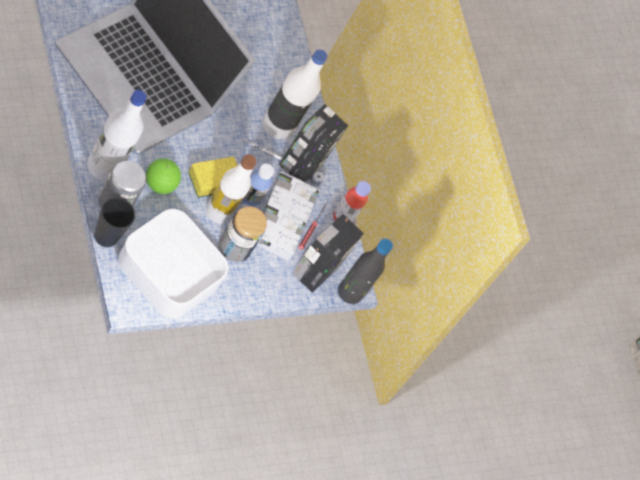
How far from the camera would you say the bottle at <231, 191> is?

4.92 metres

From the jar at <243, 234>, how far is the spot at pixel <300, 229>?

0.19 metres

what is distance of the box at <327, 253> to the camera

4.90 metres

Of the jar at <243, 234> and the spot at pixel <56, 143>, which sits deeper in the scene?

the spot at pixel <56, 143>

Distance of the spot at pixel <279, 198> from the lens?

5.07 metres

What's the camera's distance to the spot at pixel <300, 229>?

5.05 metres

Measure how far the box at <327, 253> and the bottle at <231, 191> are from each other.

0.24 metres

